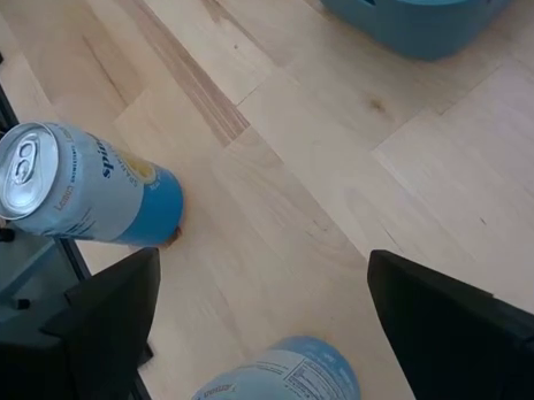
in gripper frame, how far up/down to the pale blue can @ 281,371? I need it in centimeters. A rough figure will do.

7 down

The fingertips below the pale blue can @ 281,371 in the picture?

no

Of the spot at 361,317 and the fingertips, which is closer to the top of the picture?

the fingertips

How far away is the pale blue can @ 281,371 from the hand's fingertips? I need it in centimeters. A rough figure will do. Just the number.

7

